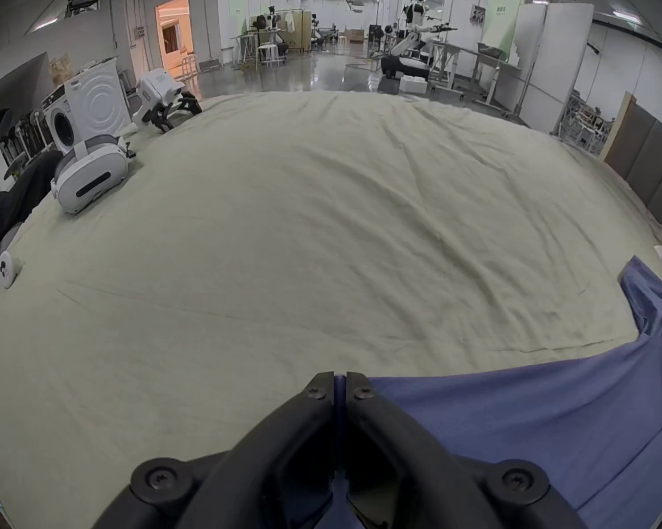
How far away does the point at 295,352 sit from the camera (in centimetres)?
19.0

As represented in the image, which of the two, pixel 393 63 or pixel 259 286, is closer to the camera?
pixel 259 286

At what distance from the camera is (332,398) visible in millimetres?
86

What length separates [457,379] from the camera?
5.73 inches

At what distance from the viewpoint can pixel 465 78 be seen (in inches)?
136.50

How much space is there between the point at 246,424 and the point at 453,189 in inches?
15.04

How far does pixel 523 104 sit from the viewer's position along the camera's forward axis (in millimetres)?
2128

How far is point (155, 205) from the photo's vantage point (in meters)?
0.311

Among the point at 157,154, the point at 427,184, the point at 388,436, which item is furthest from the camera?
the point at 157,154

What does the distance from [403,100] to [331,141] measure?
0.417m

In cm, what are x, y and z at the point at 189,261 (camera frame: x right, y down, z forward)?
(-15.2, -0.3, 24.6)

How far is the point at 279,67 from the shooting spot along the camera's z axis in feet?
11.845

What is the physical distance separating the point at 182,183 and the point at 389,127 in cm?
41.6

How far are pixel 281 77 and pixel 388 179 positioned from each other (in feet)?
12.840

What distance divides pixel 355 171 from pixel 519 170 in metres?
0.368

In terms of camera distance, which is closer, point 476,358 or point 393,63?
point 476,358

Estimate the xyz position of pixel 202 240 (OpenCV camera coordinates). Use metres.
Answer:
(-0.146, -0.027, 0.265)

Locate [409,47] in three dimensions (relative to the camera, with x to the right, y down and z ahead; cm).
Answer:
(107.6, -309.3, 258.9)

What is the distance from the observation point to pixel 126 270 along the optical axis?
23.7cm

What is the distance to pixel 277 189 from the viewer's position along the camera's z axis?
32.2cm

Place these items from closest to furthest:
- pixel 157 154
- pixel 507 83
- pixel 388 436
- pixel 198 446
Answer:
pixel 388 436, pixel 198 446, pixel 157 154, pixel 507 83

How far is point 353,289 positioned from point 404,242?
0.085m

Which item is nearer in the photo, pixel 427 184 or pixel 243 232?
pixel 243 232
